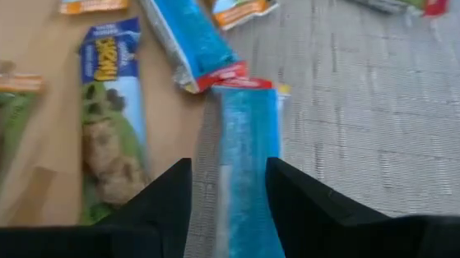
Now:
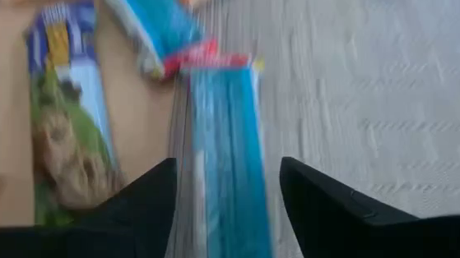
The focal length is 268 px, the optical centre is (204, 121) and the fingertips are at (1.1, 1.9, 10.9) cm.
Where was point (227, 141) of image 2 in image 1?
[251, 157]
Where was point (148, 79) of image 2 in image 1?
[182, 94]
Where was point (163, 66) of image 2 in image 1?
[196, 84]
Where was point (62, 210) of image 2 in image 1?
[103, 205]
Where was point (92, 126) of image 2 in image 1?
[132, 135]
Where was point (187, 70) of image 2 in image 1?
[218, 90]
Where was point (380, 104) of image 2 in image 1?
[397, 135]
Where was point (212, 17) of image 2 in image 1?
[243, 41]
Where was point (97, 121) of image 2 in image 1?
[136, 130]
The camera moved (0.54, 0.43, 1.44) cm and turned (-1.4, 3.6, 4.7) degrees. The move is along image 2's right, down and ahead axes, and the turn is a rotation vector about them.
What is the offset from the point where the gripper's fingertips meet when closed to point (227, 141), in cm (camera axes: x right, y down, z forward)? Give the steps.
Match in image 1: (251, 157)
Lens distortion: small
Corrected for the turn = (251, 157) rotated by (1.4, -3.6, -4.7) degrees = (236, 147)
Parallax in x = 236 − 227 = 9 px, too small to triangulate
Depth by eye ≈ 10.1 cm
Right of the camera = (x − centre x) × depth ÷ focal length = (227 − 204) × 10.1 ÷ 268 = 0.9 cm
Down from the camera = (y − centre y) × depth ÷ focal length = (141 − 121) × 10.1 ÷ 268 = 0.8 cm
Offset = (right, down, depth) − fingertips = (0.9, 0.8, 10.1) − (1.1, 1.9, 10.9) = (-0.2, -1.1, -0.8) cm
Would the fingertips close on that exact spot? maybe
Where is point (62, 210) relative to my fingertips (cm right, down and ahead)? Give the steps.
Match in image 1: (103, 205)
Lens distortion: small
Corrected for the turn = (103, 205) rotated by (1.4, -3.6, -4.7) degrees = (91, 209)
Parallax in x = 91 − 62 = 29 px
Pixels from centre = 91 − 204 = -113 px
Depth = (focal length × move right − pixels from centre × move ahead) ÷ parallax = (268 × 0.54 − (-113) × 1.44) ÷ 29 = (144.72 − (-162.72)) ÷ 29 = 307.44 ÷ 29 = 10.6 cm
Right of the camera = (x − centre x) × depth ÷ focal length = (62 − 204) × 10.6 ÷ 268 = -5.6 cm
Down from the camera = (y − centre y) × depth ÷ focal length = (210 − 121) × 10.6 ÷ 268 = 3.5 cm
Offset = (right, down, depth) − fingertips = (-5.6, 3.5, 10.6) − (1.1, 1.9, 10.9) = (-6.7, 1.6, -0.3) cm
Would the fingertips close on that exact spot? no
